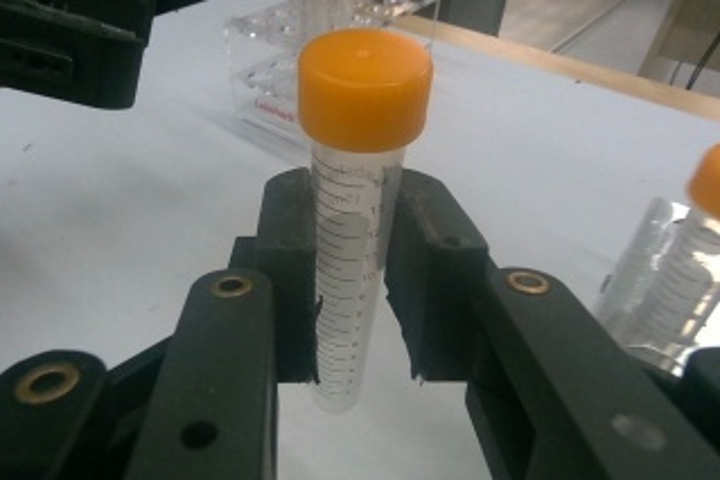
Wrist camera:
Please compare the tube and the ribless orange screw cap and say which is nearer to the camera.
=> The ribless orange screw cap.
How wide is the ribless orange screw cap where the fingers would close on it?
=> About 0.7in.
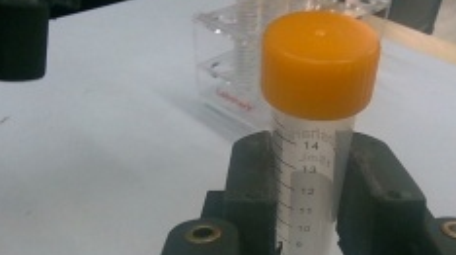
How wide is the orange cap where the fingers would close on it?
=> About 0.7in.
